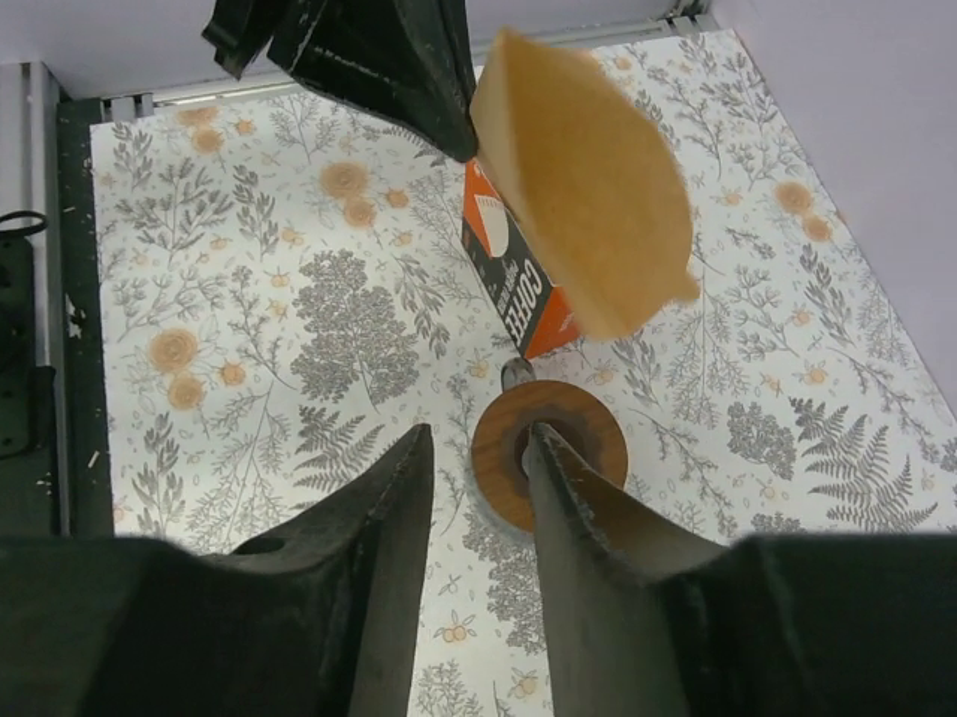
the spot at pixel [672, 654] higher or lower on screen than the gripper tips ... lower
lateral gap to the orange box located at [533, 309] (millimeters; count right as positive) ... 39
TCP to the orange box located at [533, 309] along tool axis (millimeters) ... 233
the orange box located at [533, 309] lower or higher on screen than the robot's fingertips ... higher
